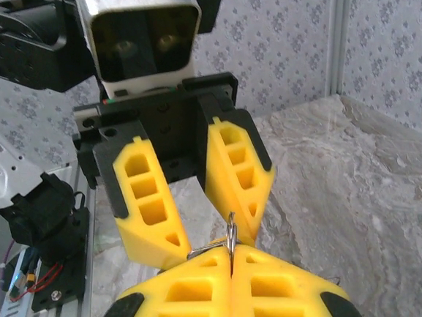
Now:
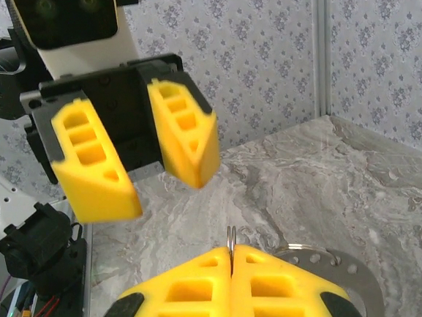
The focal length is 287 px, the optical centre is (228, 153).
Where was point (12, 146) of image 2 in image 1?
[14, 110]
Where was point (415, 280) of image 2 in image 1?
[415, 269]
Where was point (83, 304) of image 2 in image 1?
[85, 271]
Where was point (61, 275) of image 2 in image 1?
[64, 243]
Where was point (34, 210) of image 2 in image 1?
[40, 180]
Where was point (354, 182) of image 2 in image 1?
[361, 167]
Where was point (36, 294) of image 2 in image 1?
[40, 259]
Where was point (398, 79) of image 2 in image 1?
[417, 61]
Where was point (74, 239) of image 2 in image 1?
[77, 207]
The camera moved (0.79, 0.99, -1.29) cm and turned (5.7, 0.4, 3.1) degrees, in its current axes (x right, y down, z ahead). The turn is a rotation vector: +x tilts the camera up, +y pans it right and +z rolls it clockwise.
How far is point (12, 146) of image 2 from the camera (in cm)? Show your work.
In image 1: (14, 110)
Lens distortion: small
With the camera's turn undone = (14, 110) rotated by (-5.7, -0.4, -3.1) degrees = (11, 150)
Parallax in y = 150 - 146 = 4 px, too small to triangulate
Estimated depth ~ 64.4 cm
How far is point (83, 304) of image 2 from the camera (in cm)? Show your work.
In image 1: (85, 271)
Lens distortion: small
With the camera's turn undone = (85, 271) rotated by (-5.7, -0.4, -3.1) degrees = (83, 315)
Parallax in y = 315 - 304 = 11 px
Pixels from centre = 315 - 153 = 162 px
Depth = (focal length * move down - pixels from centre * move ahead) / parallax = (287 * 0.99 - 162 * (-1.29)) / 11 = (284.13 - (-208.98)) / 11 = 493.11 / 11 = 44.8 cm
